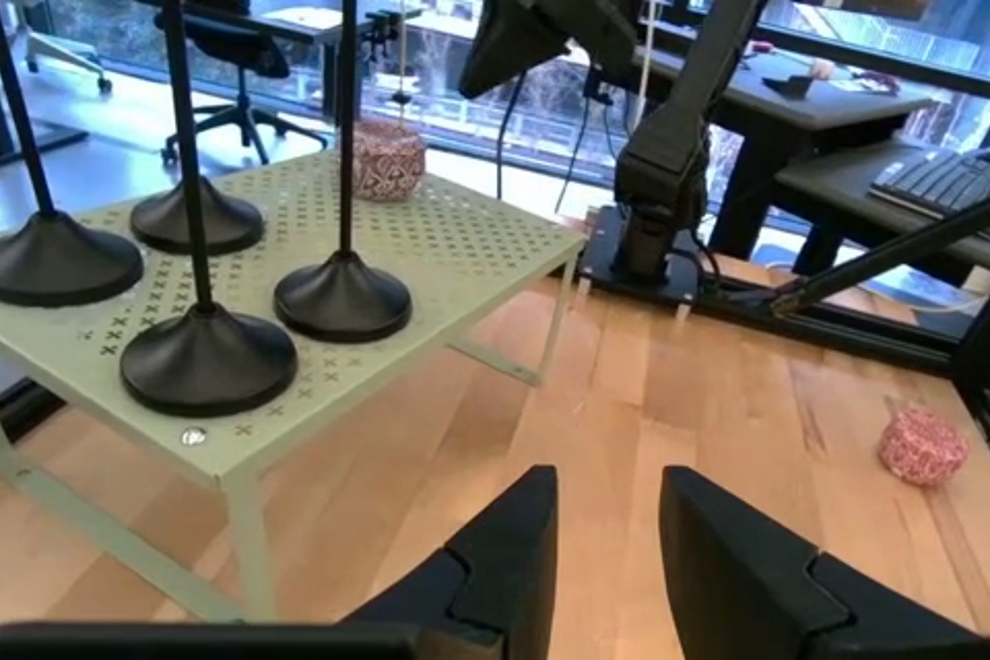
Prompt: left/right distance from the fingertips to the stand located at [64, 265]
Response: Should be 23.4 cm left.

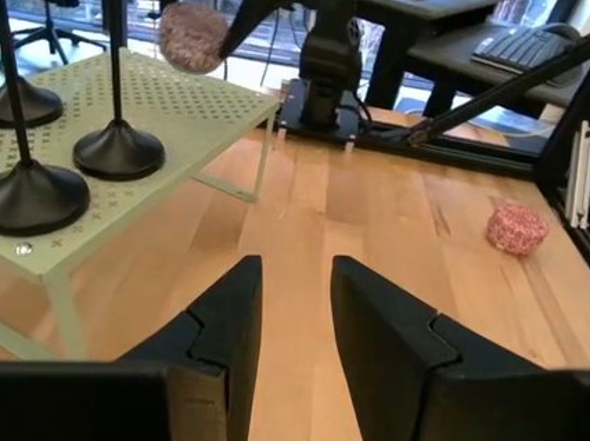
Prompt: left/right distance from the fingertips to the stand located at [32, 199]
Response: Should be 14.6 cm left.

